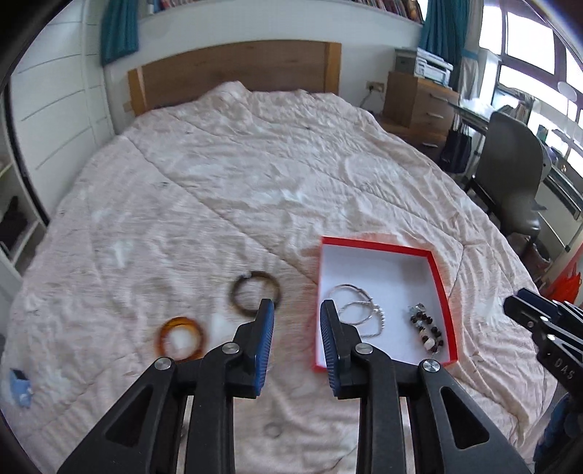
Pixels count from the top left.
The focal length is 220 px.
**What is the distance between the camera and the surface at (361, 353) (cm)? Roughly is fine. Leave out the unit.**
7

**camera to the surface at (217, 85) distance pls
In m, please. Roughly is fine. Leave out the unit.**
1.18

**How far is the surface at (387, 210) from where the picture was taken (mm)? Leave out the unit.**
478

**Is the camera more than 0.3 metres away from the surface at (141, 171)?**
yes

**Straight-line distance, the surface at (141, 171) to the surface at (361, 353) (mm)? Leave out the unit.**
819

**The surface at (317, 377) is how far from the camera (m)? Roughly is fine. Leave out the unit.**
0.25

